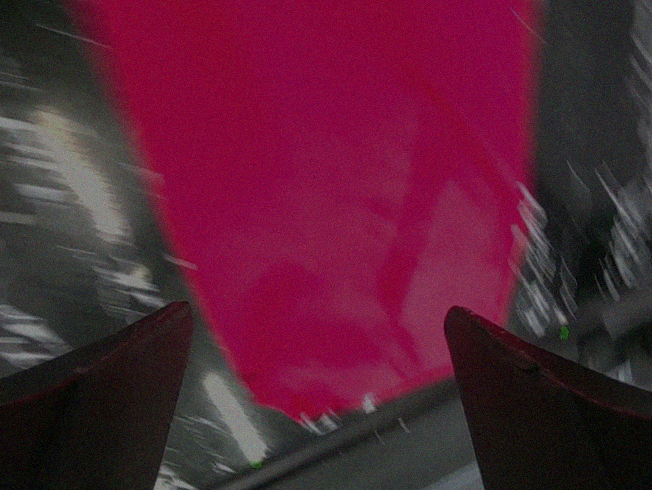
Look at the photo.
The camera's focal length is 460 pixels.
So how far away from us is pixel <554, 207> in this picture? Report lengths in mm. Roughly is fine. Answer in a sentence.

It's roughly 362 millimeters from the lens.

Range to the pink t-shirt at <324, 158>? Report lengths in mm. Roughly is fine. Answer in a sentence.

It's about 271 millimeters away.

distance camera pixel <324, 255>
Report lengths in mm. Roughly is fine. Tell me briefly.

Maybe 299 millimeters.

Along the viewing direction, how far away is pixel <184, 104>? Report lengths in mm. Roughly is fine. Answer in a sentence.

Pixel <184, 104> sits about 237 millimeters away.

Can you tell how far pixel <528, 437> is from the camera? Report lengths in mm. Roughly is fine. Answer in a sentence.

That's 89 millimeters.

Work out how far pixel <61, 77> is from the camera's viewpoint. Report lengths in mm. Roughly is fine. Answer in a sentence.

Pixel <61, 77> sits about 218 millimeters away.

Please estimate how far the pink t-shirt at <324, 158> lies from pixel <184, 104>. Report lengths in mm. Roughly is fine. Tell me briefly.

Somewhere around 83 millimeters.

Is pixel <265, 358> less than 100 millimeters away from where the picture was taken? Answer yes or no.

No.

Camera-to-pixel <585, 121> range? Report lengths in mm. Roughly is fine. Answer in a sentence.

It's about 333 millimeters away.

